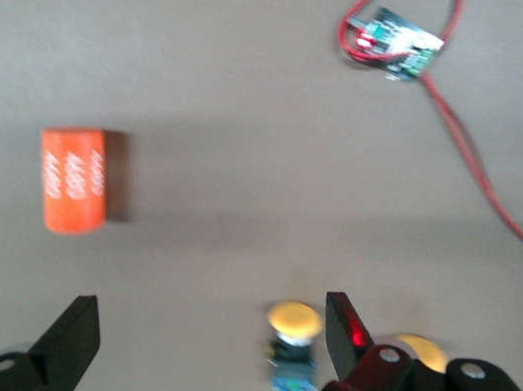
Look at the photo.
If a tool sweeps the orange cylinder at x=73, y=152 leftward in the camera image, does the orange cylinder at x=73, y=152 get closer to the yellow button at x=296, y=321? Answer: no
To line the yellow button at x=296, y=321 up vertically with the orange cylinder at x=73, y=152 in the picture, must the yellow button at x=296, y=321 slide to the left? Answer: yes
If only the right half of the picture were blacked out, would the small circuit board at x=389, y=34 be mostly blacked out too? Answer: yes
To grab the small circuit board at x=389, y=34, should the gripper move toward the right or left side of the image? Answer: right
